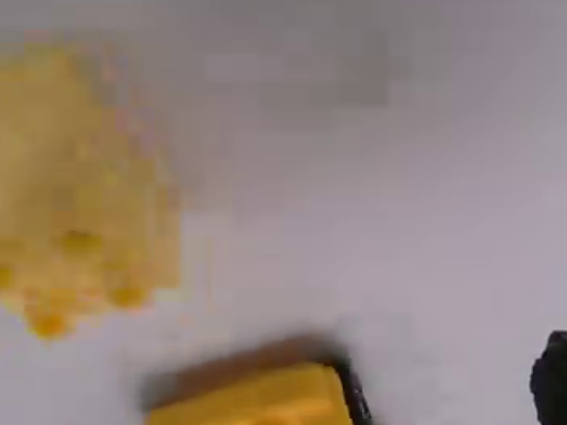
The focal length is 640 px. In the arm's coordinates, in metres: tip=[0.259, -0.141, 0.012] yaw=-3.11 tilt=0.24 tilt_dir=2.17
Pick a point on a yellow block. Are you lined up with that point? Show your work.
Yellow block: at (44, 190)
Spot straight below the gripper: (194, 180)
Gap right in the image ≈ -0.026 m
Gap up in the image ≈ 0.016 m
Image right, in the arm's axes = (cos(yaw), sin(yaw)) = (cos(-3.11), sin(-3.11)) = (-1.000, -0.032)
Image up, in the arm's axes = (-sin(yaw), cos(yaw)) = (0.032, -1.000)
Move = gap right × image right + gap up × image up = -0.026 × (-1.000, -0.032) + 0.016 × (0.032, -1.000) = (0.027, -0.015) m
Goal = tip + move = (0.259, -0.141) + (0.027, -0.015) = (0.286, -0.156) m
Length of the move = √(0.027² + (-0.015)²) = 0.031 m
Lined up (within 0.02 m)? 0.031 ≥ 0.02, so no
